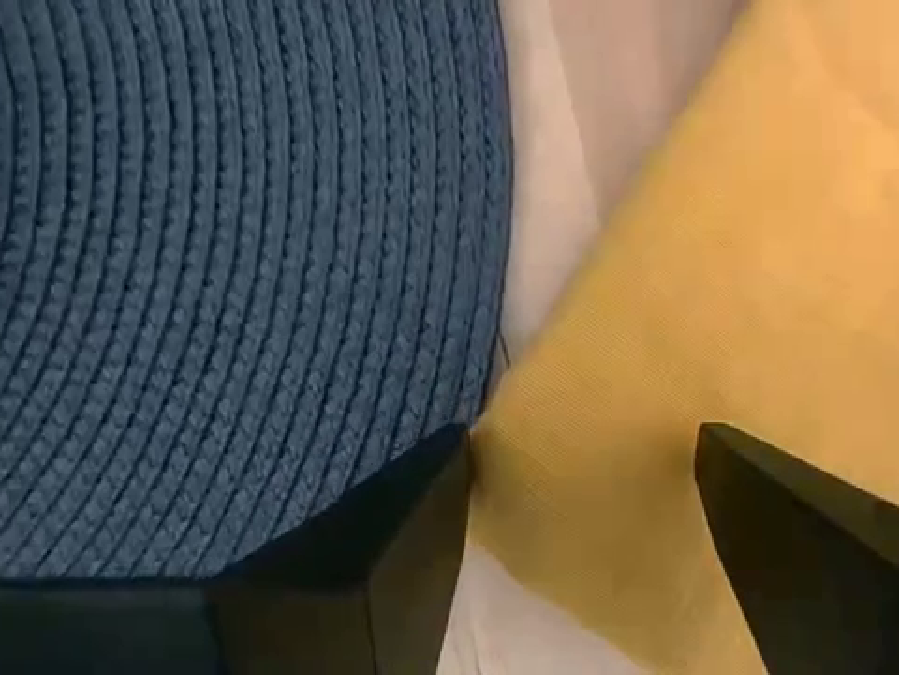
Query: Does the gripper undershoot the placemat seen at <205, 263> with its fingertips when it advances 40 mm in its pointing direction? Write 1 for yes and 0 for no.
Result: 0
Query: The napkin seen at <823, 244> must be brought in line with the gripper. Does it move left or right in the image?
Result: Left.
Query: Which way across the photo must the napkin seen at <823, 244> be dragged so that it reaches the placemat seen at <205, 263>? Answer right or left.
Result: Left.
Query: The gripper should line up with the placemat seen at <205, 263>. Does that mean moving down or up in the image?
Result: Up.
